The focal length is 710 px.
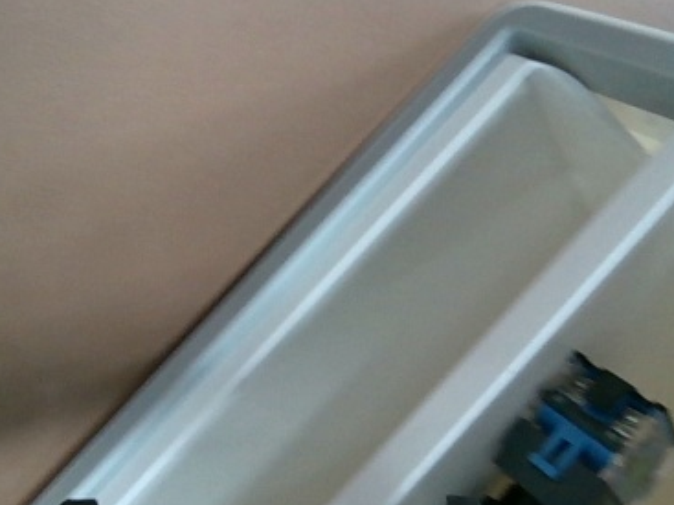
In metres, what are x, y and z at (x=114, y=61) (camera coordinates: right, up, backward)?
(-0.057, 0.049, -0.179)

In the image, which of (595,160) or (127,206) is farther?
(595,160)

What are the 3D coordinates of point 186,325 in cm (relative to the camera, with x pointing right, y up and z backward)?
(-5.0, -2.4, -23.3)

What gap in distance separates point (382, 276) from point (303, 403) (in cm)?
5.2

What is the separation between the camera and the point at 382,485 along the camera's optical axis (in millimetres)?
168

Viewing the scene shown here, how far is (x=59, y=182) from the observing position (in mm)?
187

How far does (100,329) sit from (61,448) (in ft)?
0.153

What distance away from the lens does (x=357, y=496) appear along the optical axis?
16.9cm

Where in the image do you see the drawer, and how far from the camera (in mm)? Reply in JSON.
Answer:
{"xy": [333, 377], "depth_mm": 247}

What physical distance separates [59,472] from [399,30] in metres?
0.182

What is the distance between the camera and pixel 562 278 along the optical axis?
17.5 cm

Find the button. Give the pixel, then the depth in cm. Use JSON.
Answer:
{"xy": [590, 448], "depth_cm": 17.6}

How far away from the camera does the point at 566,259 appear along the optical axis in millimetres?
177

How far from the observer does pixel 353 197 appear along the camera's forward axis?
0.745ft

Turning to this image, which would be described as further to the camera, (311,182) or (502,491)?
(311,182)

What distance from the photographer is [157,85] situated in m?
0.188

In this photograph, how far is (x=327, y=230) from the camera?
0.226 metres

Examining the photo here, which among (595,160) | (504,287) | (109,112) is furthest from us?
(504,287)

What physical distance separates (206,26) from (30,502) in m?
0.164
